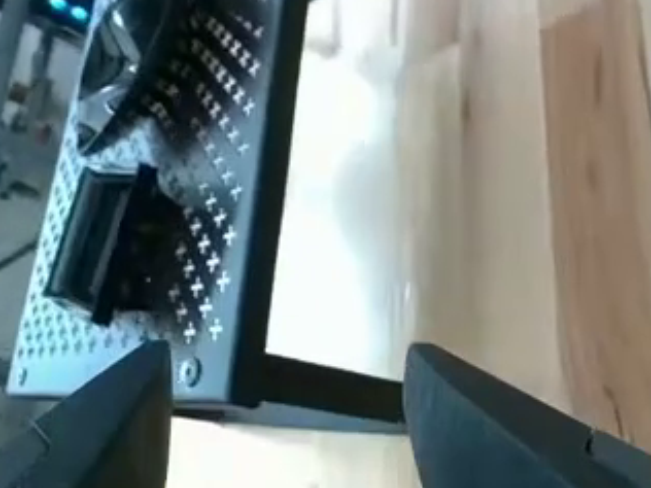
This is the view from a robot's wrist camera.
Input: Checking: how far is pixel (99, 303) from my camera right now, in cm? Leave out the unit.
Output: 25.5
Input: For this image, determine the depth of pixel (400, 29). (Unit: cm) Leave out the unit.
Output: 41.8
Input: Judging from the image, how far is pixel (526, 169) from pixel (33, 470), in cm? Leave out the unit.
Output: 29.0
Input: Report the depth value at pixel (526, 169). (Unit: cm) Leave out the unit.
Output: 32.0
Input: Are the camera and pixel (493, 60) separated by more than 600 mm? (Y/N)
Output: N
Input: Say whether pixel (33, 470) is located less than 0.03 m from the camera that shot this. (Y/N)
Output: N
